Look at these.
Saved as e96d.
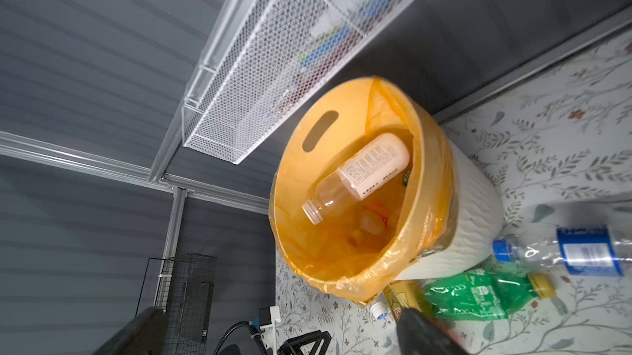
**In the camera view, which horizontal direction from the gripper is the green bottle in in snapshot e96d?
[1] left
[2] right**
2

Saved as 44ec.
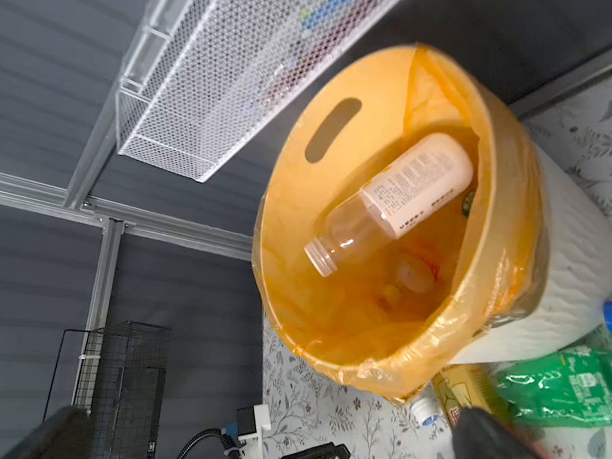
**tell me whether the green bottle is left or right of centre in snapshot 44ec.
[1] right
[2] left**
1

